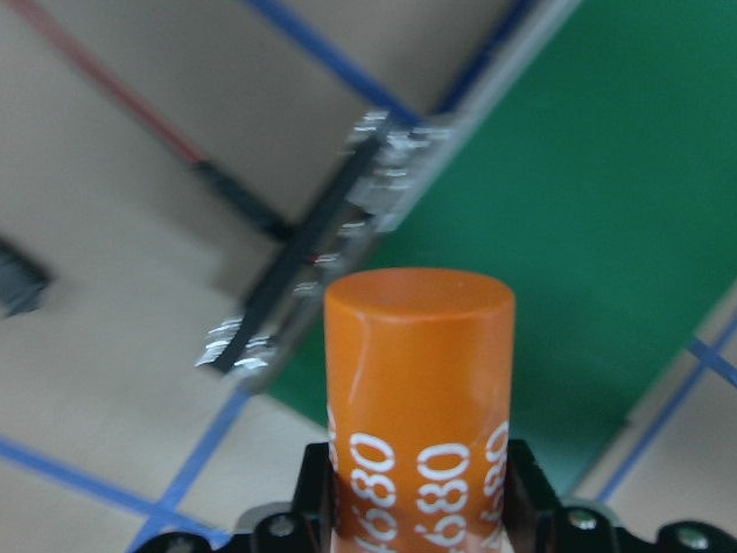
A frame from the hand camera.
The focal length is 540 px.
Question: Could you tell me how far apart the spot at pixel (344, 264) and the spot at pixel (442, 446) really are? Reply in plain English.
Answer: A string stretched from the spot at pixel (344, 264) to the spot at pixel (442, 446) would measure 10.2 cm.

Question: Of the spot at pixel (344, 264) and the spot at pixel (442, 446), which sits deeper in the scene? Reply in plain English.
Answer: Comparing the spot at pixel (344, 264) with the spot at pixel (442, 446), the object at greater depth is the spot at pixel (344, 264).

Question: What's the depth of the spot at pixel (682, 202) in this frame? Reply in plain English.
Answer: By my estimate, the spot at pixel (682, 202) is 22.8 cm from the camera.

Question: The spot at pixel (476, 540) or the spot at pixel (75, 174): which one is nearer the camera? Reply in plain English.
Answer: The spot at pixel (476, 540) and the spot at pixel (75, 174) differ in depth, and the closer of them is the spot at pixel (476, 540).

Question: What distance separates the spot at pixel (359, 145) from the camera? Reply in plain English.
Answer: The camera's distance to the spot at pixel (359, 145) comes out to 22.3 cm.

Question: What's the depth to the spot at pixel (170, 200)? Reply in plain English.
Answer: The range from the camera to the spot at pixel (170, 200) is 25.4 cm.

